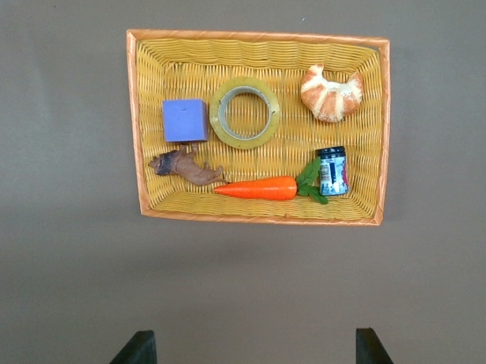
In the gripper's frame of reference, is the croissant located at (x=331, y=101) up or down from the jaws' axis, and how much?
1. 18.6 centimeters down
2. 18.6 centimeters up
2

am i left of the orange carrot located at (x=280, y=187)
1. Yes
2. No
1

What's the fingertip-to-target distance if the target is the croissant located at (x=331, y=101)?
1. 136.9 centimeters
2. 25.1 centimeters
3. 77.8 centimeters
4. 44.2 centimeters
4

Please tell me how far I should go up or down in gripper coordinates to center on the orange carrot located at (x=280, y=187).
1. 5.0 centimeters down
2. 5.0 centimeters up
2

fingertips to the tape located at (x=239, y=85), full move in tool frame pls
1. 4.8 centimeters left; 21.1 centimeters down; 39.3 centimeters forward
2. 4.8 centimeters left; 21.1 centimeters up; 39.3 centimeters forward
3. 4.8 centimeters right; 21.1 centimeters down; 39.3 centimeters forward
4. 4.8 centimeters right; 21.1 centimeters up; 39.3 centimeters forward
2

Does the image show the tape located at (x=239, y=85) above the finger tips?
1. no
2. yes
2

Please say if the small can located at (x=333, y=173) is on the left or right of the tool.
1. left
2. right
2

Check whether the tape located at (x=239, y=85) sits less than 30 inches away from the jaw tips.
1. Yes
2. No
1

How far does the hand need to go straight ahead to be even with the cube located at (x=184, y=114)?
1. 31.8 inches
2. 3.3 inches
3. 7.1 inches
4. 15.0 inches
4

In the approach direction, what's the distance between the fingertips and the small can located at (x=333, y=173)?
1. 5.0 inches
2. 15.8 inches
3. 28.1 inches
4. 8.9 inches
2

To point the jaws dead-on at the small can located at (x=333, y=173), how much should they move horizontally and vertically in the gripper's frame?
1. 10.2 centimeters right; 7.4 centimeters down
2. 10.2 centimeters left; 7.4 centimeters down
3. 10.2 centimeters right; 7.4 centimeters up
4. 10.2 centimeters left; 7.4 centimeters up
3

